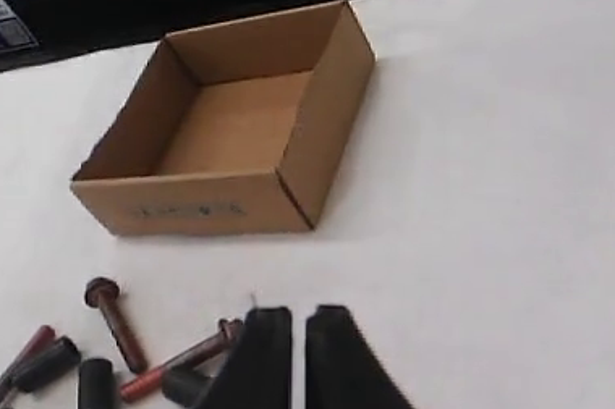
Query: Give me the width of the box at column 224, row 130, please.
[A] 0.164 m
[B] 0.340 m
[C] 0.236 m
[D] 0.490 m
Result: [A] 0.164 m
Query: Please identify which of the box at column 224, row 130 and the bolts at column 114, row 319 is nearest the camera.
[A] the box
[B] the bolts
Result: [B] the bolts
